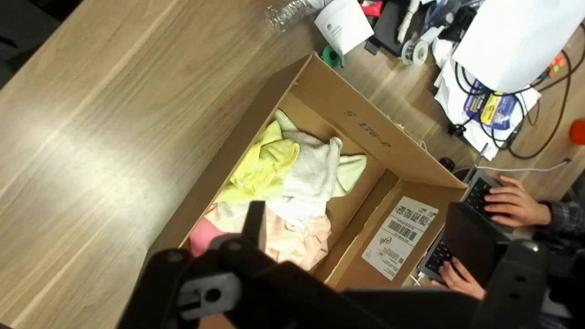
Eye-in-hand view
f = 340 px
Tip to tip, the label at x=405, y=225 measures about 5.9in.
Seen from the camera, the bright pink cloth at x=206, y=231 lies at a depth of 27.7in.
